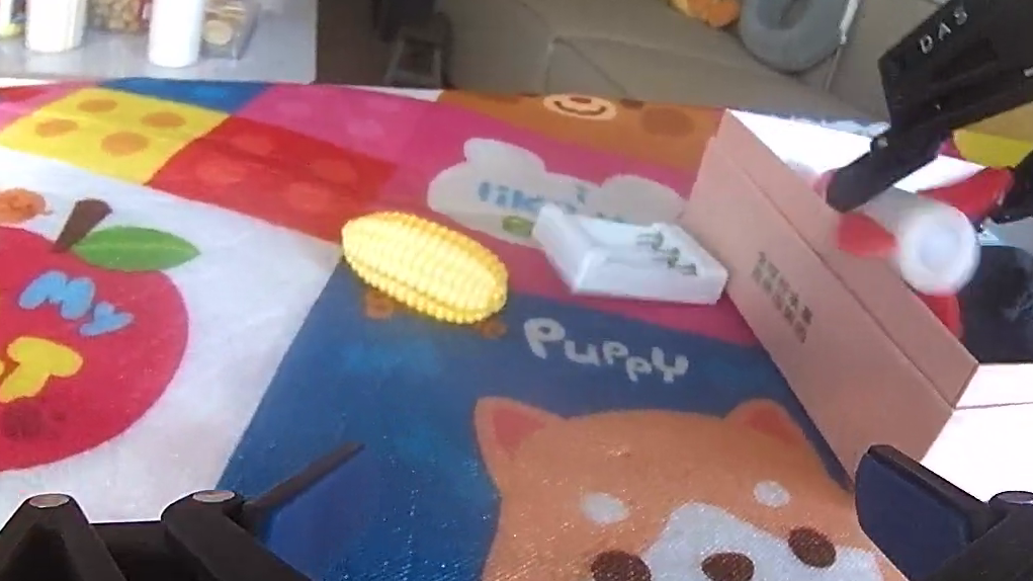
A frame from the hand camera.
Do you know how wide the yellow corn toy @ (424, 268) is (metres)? It measures about 0.031 m.
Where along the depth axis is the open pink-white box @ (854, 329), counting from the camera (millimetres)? Close to 255 mm.
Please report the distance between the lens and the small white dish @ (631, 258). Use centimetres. Its depth is about 32.0 cm.
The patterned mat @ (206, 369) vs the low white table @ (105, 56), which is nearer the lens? The nearer one is the patterned mat.
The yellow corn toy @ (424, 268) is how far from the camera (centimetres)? Estimated at 24.9 cm.
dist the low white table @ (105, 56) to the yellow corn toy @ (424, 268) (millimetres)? About 702 mm, straight-line.
